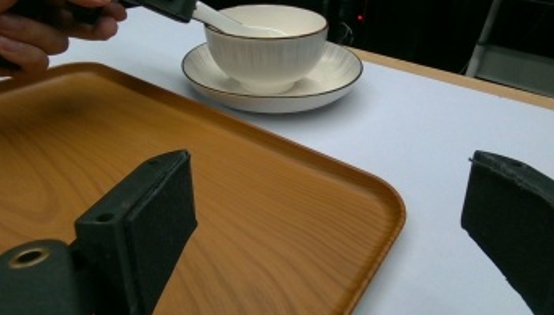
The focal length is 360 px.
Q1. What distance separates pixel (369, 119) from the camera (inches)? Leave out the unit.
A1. 12.6

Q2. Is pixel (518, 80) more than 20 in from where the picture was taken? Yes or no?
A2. Yes.

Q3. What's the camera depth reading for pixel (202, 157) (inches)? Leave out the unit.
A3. 10.5

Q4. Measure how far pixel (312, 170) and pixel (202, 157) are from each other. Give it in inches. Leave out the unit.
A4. 3.2

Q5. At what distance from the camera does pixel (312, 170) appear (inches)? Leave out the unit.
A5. 10.1

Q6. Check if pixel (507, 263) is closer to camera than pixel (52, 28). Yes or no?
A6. Yes.

